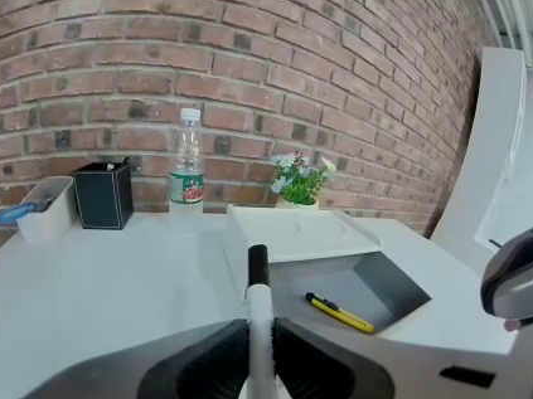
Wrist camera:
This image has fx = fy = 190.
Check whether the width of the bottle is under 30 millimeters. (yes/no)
No.
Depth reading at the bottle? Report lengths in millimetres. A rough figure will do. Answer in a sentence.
That's 314 millimeters.
